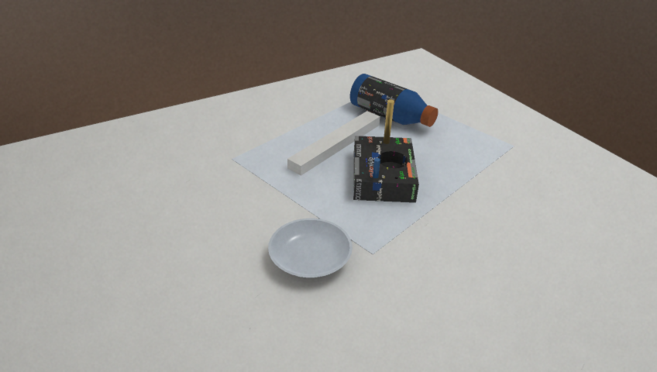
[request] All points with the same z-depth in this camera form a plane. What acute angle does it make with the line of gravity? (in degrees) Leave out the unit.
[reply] 37
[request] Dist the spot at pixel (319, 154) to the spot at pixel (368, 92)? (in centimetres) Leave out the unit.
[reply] 15.8
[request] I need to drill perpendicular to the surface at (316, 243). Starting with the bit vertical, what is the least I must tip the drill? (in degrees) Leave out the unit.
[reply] 0
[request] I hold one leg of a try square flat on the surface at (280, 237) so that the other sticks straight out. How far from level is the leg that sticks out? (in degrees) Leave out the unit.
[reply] 46
